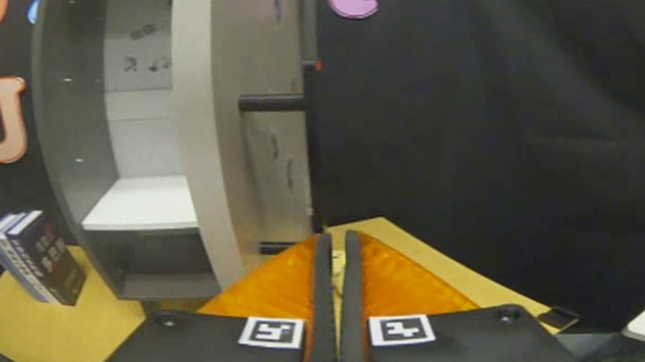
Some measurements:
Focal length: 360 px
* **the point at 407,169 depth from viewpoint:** 1099 mm
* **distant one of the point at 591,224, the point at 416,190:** The point at 416,190
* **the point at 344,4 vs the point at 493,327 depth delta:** 803 mm
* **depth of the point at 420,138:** 1077 mm
